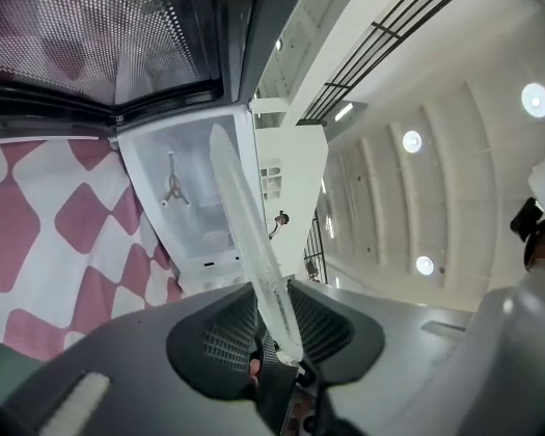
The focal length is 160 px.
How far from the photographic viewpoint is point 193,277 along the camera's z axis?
0.391m

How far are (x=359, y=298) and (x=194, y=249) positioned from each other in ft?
1.183

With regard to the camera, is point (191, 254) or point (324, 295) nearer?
point (324, 295)

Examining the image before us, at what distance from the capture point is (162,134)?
206 mm

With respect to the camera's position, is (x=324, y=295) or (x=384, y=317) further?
(x=324, y=295)

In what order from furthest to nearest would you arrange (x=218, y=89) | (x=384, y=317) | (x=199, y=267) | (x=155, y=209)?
(x=199, y=267) > (x=155, y=209) > (x=218, y=89) > (x=384, y=317)

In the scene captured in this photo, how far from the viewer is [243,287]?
0.341 ft

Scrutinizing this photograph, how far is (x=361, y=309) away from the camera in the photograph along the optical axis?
0.222 feet

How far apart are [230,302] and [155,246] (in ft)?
0.975

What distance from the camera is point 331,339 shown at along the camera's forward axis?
0.233ft

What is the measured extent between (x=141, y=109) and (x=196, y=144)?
0.104 meters

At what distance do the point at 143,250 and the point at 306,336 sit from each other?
0.979 ft

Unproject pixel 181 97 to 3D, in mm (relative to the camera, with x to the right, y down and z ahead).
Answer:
(-120, -155, 153)

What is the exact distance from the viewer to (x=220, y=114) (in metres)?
0.210

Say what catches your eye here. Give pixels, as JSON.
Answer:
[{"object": "hub", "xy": [172, 186]}]

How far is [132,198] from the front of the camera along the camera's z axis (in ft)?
0.739

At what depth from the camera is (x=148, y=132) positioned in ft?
0.639

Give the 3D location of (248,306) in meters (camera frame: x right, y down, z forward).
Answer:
(-0.016, 0.062, 0.101)
